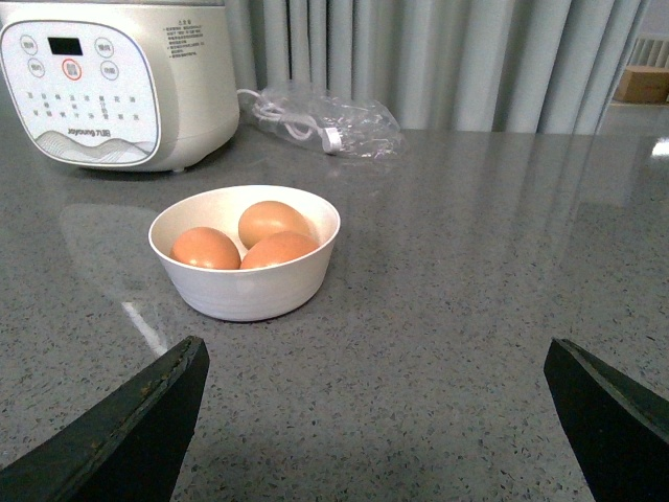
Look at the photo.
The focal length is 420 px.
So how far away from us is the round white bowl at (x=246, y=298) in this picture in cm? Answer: 23.2 centimeters
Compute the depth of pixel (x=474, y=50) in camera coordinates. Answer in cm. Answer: 61.4 centimeters
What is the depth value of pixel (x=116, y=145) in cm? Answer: 40.8 centimeters
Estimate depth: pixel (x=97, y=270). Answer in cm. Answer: 29.9 centimeters
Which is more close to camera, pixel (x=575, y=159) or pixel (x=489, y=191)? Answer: pixel (x=489, y=191)
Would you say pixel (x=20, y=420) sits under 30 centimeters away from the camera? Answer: yes
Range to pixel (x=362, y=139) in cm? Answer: 51.9 centimeters
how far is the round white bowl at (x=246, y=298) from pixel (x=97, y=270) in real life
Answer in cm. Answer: 14.0 centimeters
